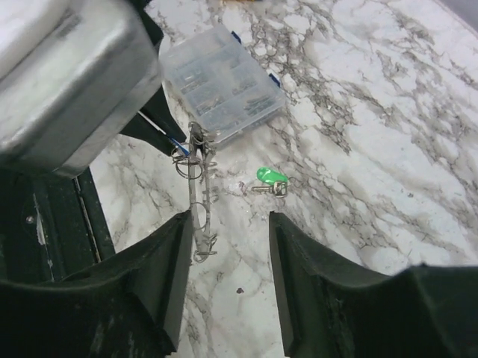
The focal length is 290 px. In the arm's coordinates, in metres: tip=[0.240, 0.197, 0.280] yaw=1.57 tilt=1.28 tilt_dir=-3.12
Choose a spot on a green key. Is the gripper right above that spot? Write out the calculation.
Green key: pixel (267, 175)
Where the gripper would land: (252, 274)
Offset right in the picture: about 0.027 m
Offset up in the picture: about 0.144 m
Picture right, in the arm's axes = (cos(yaw), sin(yaw)) = (cos(1.57), sin(1.57)) = (0.001, 1.000)
Picture up, in the arm's axes = (-sin(yaw), cos(yaw)) = (-1.000, 0.001)
Move = offset right * picture right + offset up * picture up = 0.027 * (0.001, 1.000) + 0.144 * (-1.000, 0.001) = (-0.144, 0.027) m
New position = tip + move = (0.240, 0.197) + (-0.144, 0.027) = (0.096, 0.224) m
Distance to move = sqrt((-0.144)^2 + 0.027^2) = 0.147 m
Lined up (within 0.02 m)? 0.147 >= 0.02, so no
